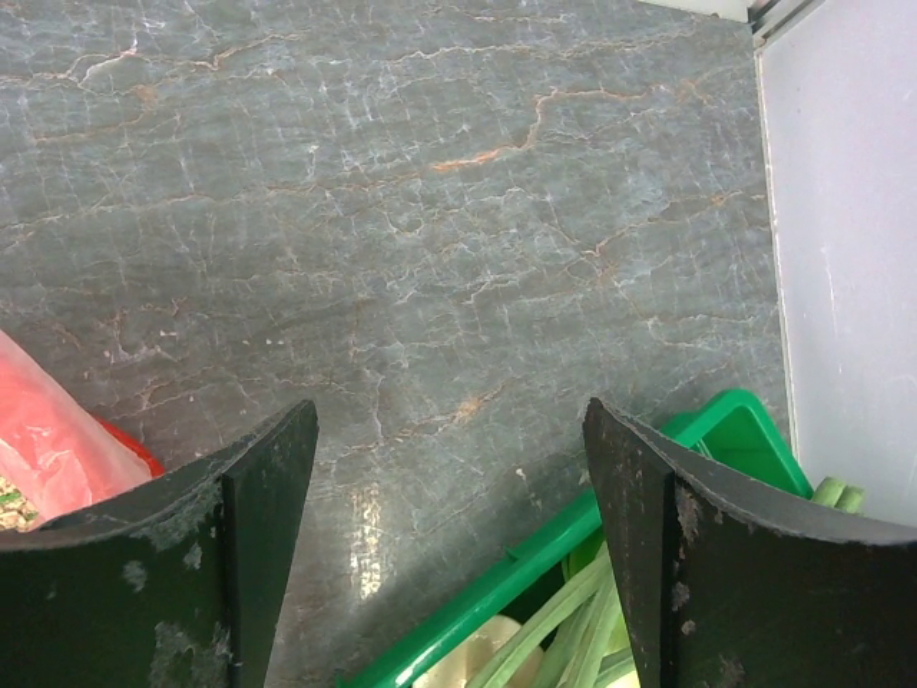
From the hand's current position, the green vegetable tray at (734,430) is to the right.
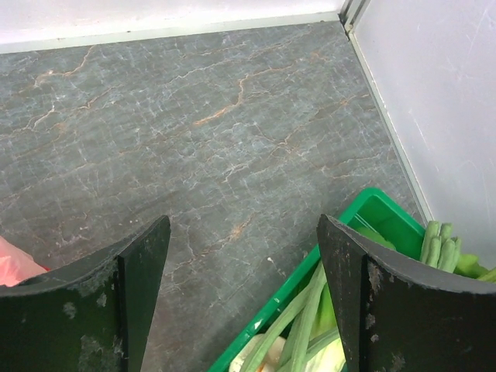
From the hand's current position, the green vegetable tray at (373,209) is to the right.
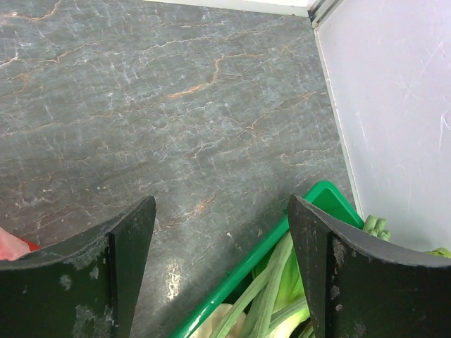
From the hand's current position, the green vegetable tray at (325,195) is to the right.
